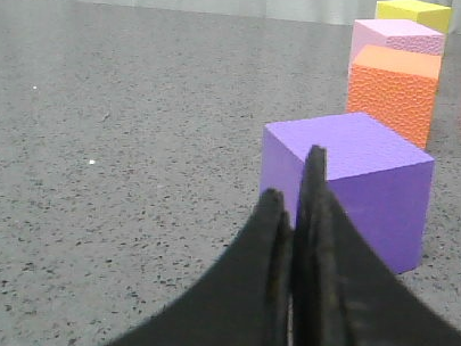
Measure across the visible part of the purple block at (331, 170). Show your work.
True size ≈ 8.4 cm
Edge pixels: (263, 139), (425, 214)
Apparent size = sqrt((425 - 263)^2 + (214 - 139)^2) = 179 px
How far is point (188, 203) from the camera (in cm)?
31.2
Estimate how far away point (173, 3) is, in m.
0.768
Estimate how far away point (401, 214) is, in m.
0.256
